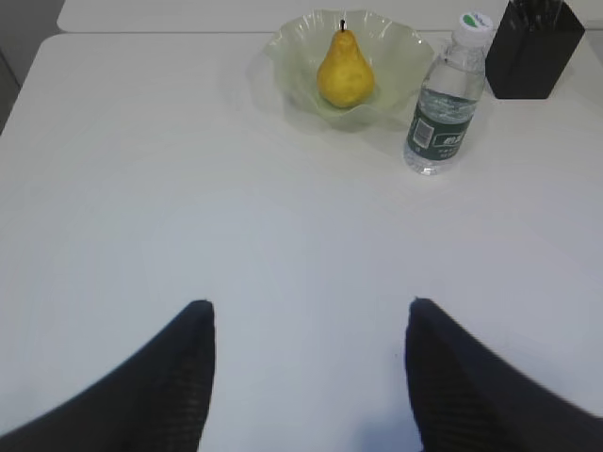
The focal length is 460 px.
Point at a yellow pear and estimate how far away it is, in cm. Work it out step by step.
Location: (346, 72)
Edges: (317, 77), (363, 54)
Span in the image = √((363 - 317)² + (77 - 54)²) = 51 px
Actual span ≈ 6.4 cm
Depth = focal length × actual span / span in the image = 460 × 6.4 / 51 = 57.7 cm
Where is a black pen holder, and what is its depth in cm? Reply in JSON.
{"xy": [534, 48], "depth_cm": 57.2}
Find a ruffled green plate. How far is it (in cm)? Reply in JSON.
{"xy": [287, 56], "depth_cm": 62.5}
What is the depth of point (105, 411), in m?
0.072
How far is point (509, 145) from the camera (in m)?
0.582
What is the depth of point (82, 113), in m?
0.593
